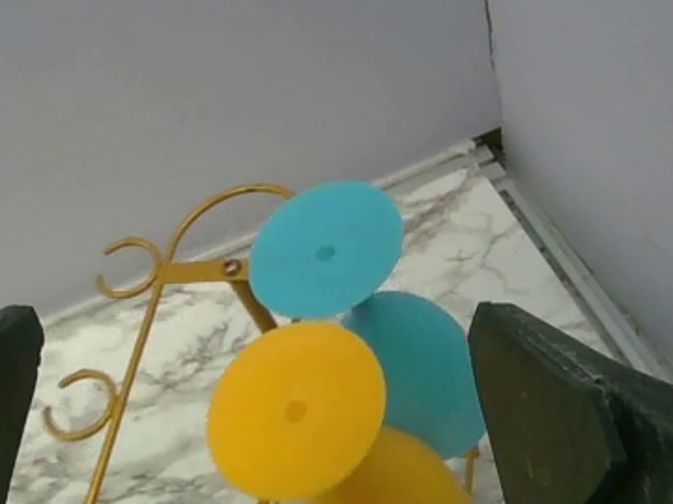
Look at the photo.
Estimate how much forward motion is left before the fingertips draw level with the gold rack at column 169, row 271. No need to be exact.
0.14 m
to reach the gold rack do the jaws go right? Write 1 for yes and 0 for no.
0
